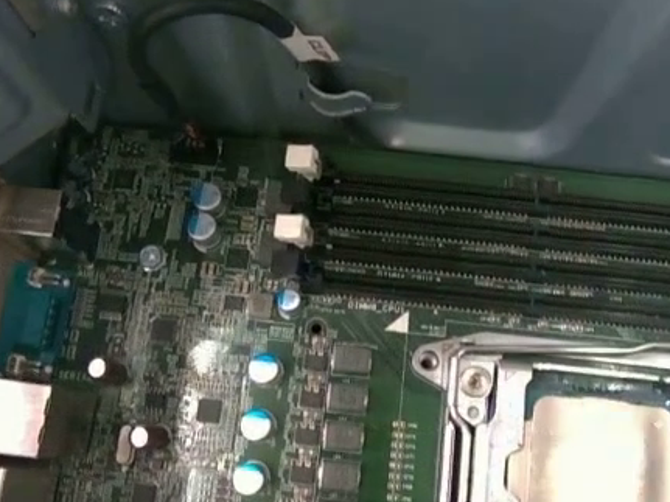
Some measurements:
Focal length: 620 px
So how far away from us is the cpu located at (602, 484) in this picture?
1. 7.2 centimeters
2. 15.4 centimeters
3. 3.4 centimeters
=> 2.
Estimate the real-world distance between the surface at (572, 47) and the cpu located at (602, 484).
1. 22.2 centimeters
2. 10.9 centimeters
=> 2.
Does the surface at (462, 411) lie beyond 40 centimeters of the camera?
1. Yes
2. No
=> 2.
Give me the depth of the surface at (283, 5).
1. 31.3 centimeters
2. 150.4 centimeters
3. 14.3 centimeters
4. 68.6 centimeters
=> 3.
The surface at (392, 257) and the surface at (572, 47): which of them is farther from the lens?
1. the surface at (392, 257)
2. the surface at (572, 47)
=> 1.
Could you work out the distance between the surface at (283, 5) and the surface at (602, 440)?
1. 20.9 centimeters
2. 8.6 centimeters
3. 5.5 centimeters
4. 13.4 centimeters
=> 4.
